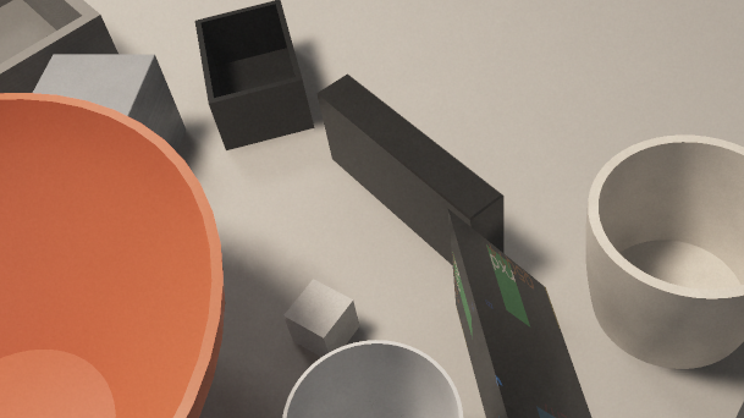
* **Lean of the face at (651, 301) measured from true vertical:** 1 degree
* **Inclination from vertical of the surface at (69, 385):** 90 degrees
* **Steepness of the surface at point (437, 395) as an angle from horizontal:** 84 degrees
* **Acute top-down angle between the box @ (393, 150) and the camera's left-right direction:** 51 degrees
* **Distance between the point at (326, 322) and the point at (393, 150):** 84 millimeters
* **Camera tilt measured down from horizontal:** 51 degrees
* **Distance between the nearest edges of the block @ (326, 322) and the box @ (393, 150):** 53 millimeters
